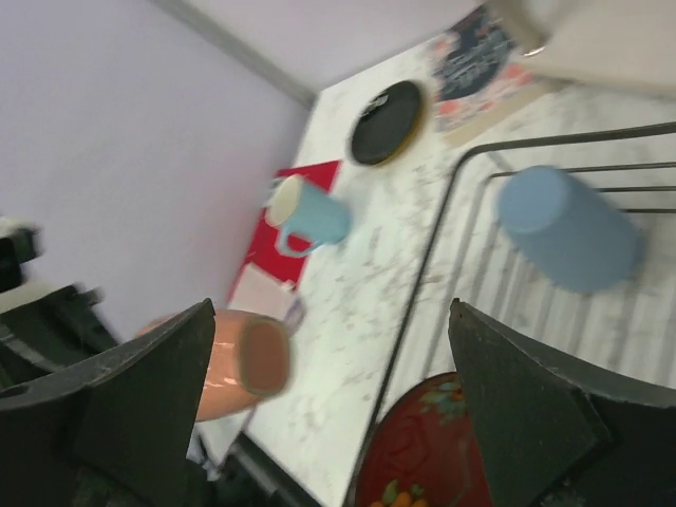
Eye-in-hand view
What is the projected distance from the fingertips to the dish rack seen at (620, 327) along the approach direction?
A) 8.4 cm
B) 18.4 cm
A
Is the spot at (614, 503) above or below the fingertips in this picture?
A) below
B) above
A
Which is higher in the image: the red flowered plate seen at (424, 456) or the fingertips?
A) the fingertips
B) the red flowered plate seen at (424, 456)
A
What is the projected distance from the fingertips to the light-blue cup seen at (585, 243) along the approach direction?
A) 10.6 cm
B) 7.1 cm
A
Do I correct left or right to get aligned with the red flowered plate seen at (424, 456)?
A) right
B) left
A
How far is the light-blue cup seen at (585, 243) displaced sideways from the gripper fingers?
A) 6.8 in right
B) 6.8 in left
A
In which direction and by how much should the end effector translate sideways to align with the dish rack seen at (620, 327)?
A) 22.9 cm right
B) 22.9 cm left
A
